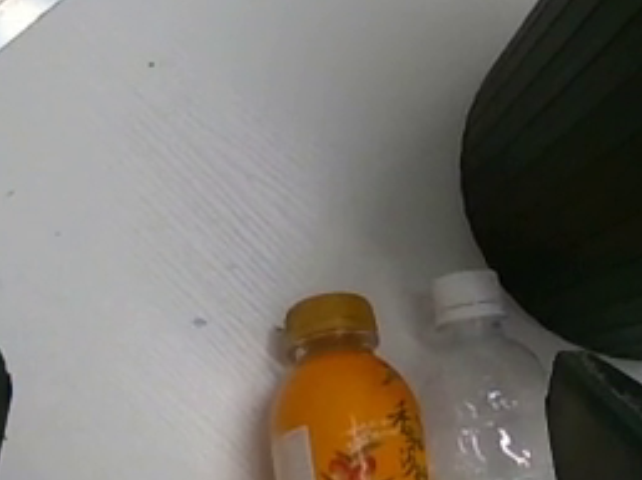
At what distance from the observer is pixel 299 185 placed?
0.464 m

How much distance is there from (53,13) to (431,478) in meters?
0.275

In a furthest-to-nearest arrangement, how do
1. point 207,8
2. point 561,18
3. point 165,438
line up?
point 207,8, point 165,438, point 561,18

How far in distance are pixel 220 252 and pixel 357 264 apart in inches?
2.54

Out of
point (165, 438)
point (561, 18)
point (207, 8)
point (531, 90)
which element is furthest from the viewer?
point (207, 8)

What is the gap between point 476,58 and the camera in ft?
1.646

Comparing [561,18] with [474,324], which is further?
[474,324]

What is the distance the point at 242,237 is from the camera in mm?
452

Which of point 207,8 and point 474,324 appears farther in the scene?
point 207,8

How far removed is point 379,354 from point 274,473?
0.085 meters

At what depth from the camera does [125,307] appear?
0.433 m

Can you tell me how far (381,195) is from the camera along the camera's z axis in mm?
472

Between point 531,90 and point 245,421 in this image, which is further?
point 245,421

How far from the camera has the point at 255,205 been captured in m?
0.457

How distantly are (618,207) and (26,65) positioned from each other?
273mm

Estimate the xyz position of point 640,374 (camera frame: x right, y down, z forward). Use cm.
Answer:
(15.6, 6.6, 47.7)

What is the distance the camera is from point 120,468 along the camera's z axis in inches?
16.35

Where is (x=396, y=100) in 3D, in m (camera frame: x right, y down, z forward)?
(0.037, -0.069, 0.486)

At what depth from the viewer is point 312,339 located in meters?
0.410

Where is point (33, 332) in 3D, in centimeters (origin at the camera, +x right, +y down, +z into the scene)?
(-12.5, 4.0, 42.2)

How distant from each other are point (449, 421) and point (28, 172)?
0.218m

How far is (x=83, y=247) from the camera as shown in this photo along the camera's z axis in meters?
0.436

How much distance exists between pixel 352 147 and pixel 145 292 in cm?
12.2
